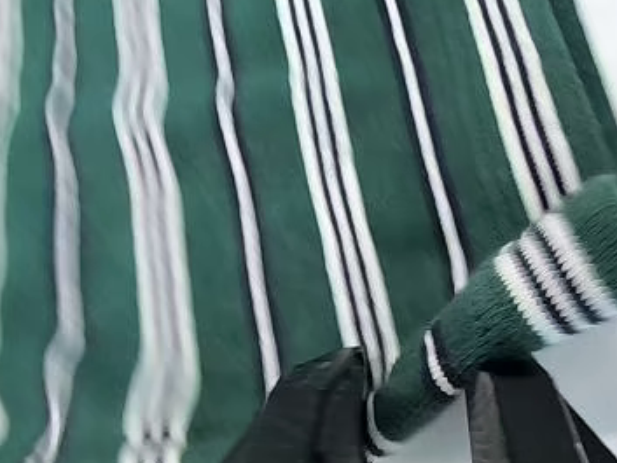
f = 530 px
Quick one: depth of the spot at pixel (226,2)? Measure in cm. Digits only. 16.0
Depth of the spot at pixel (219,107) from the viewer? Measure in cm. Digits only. 14.4
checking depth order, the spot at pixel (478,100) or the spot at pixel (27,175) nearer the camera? spot at pixel (478,100)
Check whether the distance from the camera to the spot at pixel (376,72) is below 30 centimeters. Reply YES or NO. YES.
